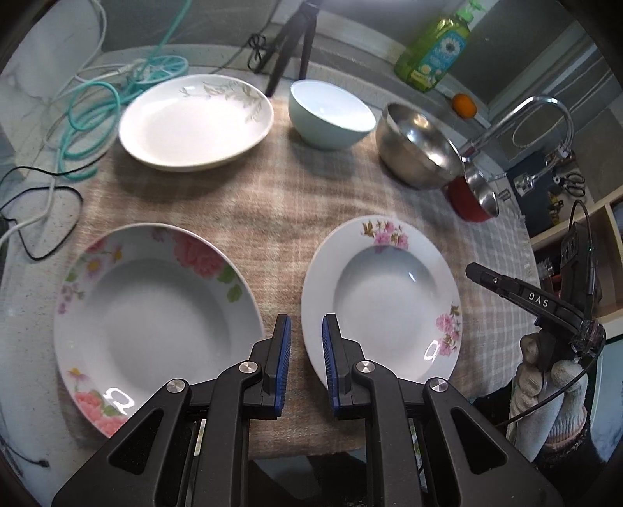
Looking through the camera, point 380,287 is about 24.0 cm away.
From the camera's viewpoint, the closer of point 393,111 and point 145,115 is point 145,115.
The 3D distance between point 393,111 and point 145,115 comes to 33.2 cm.
